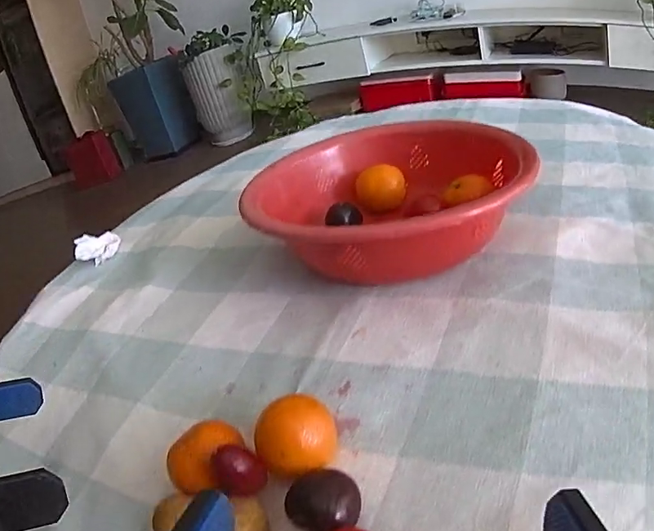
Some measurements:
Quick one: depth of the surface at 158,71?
2.434 m
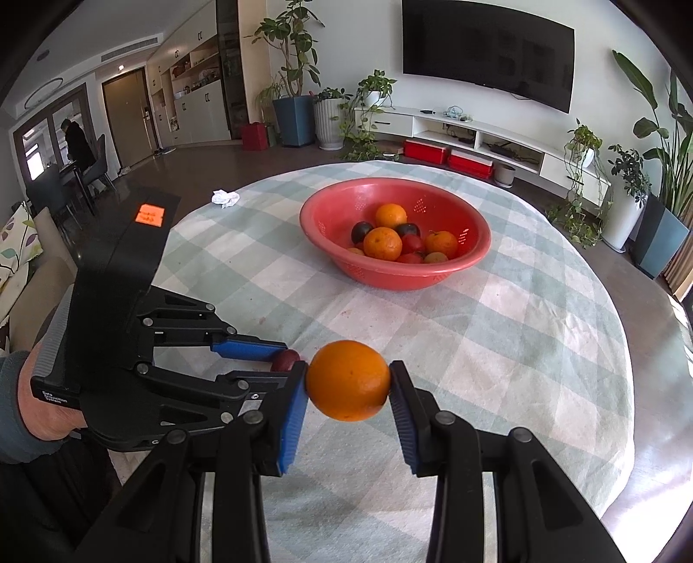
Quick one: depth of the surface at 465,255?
0.207 m
